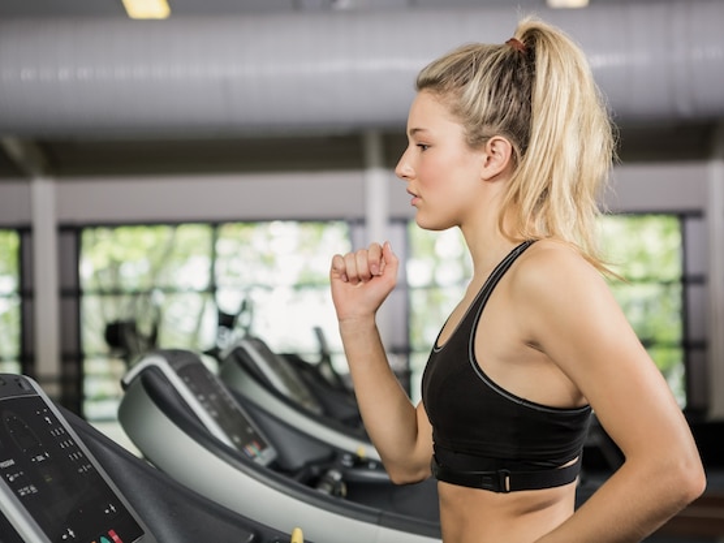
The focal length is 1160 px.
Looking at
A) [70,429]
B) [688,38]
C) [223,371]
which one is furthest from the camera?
[688,38]

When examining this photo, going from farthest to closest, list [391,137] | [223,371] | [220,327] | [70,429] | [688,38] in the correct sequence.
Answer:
1. [391,137]
2. [220,327]
3. [688,38]
4. [223,371]
5. [70,429]

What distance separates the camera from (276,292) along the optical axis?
970cm

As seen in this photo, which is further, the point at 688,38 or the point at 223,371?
the point at 688,38

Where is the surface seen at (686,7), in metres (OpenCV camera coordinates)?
(1.22, -0.99, 4.32)

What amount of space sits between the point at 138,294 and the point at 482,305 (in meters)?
8.61

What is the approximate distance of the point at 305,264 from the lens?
9702 millimetres

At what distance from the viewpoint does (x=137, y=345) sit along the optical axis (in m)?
5.65

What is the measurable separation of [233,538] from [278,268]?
27.3ft

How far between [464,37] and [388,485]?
7.56 feet

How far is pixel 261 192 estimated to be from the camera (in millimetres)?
9777

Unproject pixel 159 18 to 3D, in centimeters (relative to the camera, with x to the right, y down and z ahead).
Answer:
(-80, -99, 456)

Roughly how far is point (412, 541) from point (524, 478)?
0.69 meters

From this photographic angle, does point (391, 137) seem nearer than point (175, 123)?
No

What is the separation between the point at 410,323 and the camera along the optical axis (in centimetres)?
958

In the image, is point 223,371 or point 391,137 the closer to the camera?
point 223,371

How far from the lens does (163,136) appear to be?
516 cm

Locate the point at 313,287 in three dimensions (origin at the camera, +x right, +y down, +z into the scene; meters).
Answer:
(-0.41, 0.13, 9.71)

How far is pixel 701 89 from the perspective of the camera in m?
4.30

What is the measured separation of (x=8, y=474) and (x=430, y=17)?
3557mm

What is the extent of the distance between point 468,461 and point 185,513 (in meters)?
0.49

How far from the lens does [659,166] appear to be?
953 centimetres

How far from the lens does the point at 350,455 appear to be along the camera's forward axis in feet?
8.79
